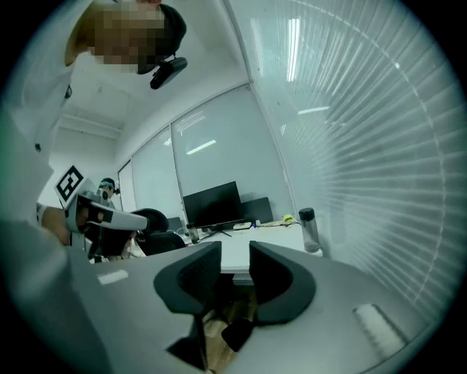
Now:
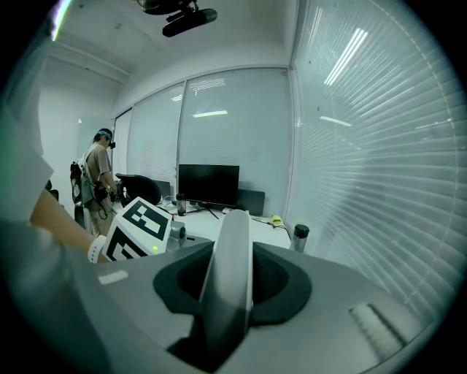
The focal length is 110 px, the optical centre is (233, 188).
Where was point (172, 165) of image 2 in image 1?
[178, 201]
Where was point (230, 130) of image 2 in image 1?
[219, 154]
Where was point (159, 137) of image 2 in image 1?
[161, 179]
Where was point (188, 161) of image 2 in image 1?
[190, 192]
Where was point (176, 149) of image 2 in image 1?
[178, 186]
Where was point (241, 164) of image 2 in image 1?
[237, 180]
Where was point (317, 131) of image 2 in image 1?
[287, 123]
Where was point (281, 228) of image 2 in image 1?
[294, 224]
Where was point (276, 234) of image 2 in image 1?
[290, 232]
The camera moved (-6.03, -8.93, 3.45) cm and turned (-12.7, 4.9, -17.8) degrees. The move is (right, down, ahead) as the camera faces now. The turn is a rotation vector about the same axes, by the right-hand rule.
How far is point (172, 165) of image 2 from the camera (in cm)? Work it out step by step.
Same point in image 1: (178, 201)
Lens distortion: too large to triangulate
Depth: about 125.4 cm
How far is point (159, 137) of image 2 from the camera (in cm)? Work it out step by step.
Same point in image 1: (161, 179)
Lens distortion: too large to triangulate
Depth: about 126.0 cm
